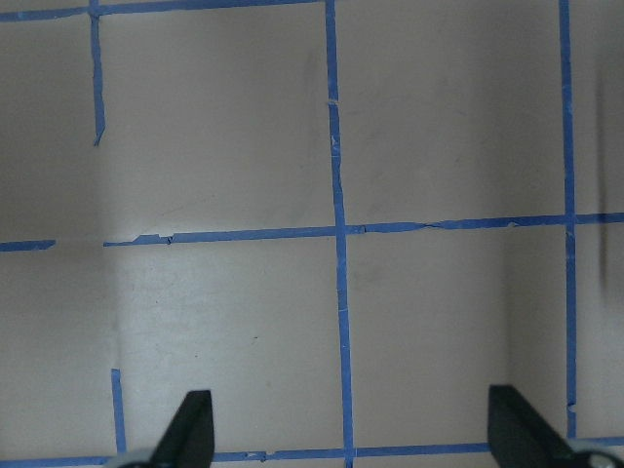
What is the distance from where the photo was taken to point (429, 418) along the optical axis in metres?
0.479

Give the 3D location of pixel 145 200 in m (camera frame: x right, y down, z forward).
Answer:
(-0.180, -0.032, 0.472)

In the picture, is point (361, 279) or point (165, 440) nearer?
point (165, 440)

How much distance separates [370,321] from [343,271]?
0.060m

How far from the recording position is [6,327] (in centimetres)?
48.2

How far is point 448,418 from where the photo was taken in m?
0.479

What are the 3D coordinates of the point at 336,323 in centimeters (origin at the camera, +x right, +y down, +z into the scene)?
(2.0, 9.7, 47.5)

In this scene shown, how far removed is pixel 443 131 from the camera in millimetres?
462

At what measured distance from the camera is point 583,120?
1.507 ft

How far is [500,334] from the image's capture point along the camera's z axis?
1.551 ft

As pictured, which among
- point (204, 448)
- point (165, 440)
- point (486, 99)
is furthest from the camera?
point (486, 99)

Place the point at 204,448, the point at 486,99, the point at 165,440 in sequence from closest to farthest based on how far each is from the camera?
1. the point at 165,440
2. the point at 204,448
3. the point at 486,99

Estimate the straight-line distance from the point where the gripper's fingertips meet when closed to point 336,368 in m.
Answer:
0.330

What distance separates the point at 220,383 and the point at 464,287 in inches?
10.92

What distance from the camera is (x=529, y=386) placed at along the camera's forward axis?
1.559 feet

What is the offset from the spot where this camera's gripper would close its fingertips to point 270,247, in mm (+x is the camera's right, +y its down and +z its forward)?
(-60, -43, 313)

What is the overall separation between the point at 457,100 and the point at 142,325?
404mm

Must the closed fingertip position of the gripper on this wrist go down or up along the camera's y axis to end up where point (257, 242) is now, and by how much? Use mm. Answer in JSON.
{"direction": "up", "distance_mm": 48}

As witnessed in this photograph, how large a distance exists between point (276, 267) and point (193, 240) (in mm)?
92

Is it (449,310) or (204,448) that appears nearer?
(204,448)

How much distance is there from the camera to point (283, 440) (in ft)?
1.585

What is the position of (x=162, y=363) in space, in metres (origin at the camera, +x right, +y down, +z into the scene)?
(-0.166, 0.141, 0.481)

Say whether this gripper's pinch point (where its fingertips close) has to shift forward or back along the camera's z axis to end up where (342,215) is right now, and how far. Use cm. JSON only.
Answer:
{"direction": "forward", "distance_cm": 30.9}

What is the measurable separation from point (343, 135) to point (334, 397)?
0.277 metres

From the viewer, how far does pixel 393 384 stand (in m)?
0.478

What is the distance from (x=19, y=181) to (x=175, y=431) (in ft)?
1.514
